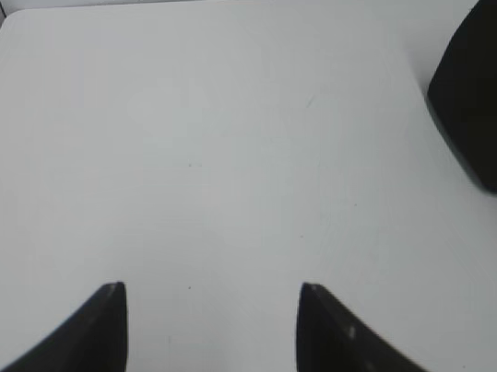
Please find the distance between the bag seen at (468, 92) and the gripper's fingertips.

42.4 centimeters

